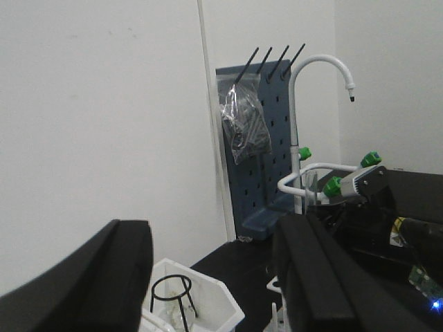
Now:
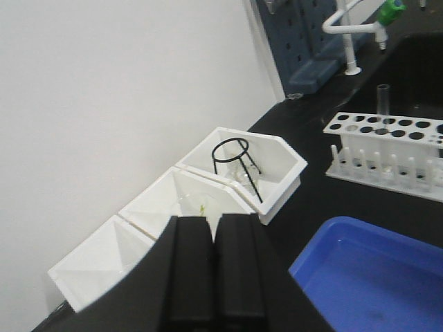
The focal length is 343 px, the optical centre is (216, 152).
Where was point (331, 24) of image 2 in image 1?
[285, 183]
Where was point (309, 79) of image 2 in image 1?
[260, 226]
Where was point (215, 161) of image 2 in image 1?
[153, 297]
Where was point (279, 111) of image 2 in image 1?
[227, 251]
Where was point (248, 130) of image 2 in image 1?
[194, 266]
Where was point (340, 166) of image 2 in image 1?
[278, 325]
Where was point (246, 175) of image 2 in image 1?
[181, 318]
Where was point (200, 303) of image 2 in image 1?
on the gripper
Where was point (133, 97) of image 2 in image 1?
[90, 212]
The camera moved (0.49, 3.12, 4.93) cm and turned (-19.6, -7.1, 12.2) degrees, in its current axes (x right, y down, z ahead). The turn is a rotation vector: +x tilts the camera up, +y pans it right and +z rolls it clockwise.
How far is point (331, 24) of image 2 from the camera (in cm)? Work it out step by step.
In image 1: (285, 183)
Lens distortion: small
With the camera's turn undone = (285, 183) rotated by (19.6, 7.1, -12.2) degrees = (326, 42)
Shift in y = 42 - 24 = 18 px
Pixels from centre = 42 - 152 = -110 px
Depth = (focal length × move down - pixels from centre × move ahead) / shift = (343 × 3.12 - (-110) × 4.93) / 18 = (1070.16 - (-542.3)) / 18 = 1612.46 / 18 = 89.6 cm
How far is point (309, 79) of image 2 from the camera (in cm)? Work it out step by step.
In image 1: (260, 226)
Lens distortion: small
With the camera's turn undone = (260, 226) rotated by (19.6, 7.1, -12.2) degrees = (306, 93)
Shift in y = 93 - 79 = 14 px
Pixels from centre = 93 - 152 = -59 px
Depth = (focal length × move down - pixels from centre × move ahead) / shift = (343 × 3.12 - (-59) × 4.93) / 14 = (1070.16 - (-290.87)) / 14 = 1361.03 / 14 = 97.2 cm
